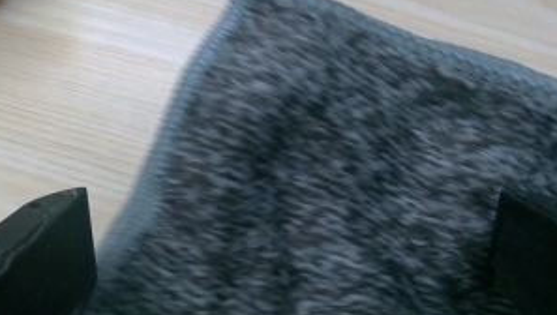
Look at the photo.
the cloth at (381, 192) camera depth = 10.3 centimetres
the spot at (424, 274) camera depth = 9.5 centimetres
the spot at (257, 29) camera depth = 12.8 centimetres
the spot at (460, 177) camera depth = 10.4 centimetres
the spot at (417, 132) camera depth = 11.2 centimetres
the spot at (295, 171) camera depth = 10.7 centimetres
